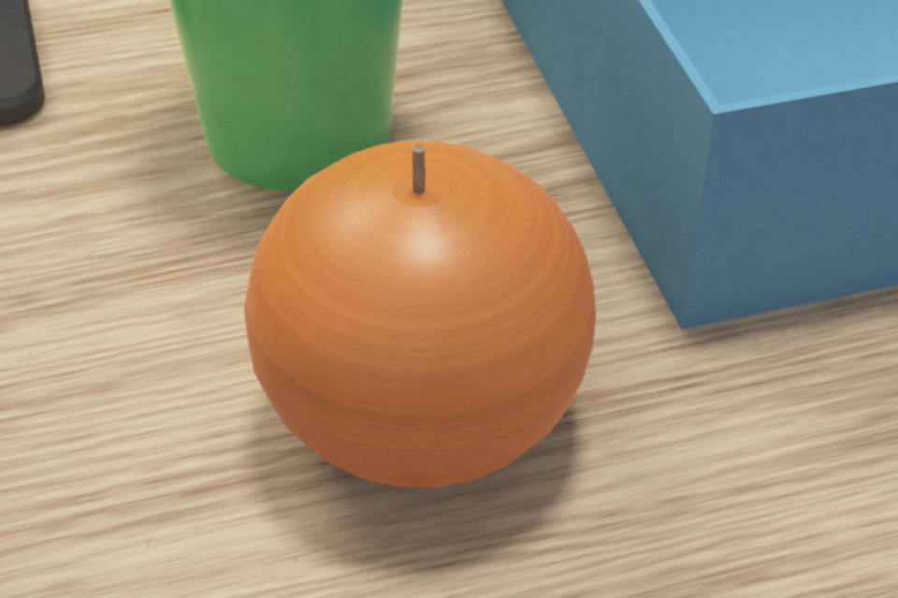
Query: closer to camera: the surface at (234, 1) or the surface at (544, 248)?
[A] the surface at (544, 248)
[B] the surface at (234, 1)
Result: [A] the surface at (544, 248)
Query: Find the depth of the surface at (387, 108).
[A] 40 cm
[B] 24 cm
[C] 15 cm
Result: [A] 40 cm
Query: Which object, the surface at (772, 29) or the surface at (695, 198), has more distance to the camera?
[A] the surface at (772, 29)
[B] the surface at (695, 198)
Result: [A] the surface at (772, 29)
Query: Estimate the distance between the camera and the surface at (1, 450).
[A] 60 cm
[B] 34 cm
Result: [B] 34 cm
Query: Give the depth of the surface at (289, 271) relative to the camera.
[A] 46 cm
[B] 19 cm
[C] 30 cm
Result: [C] 30 cm
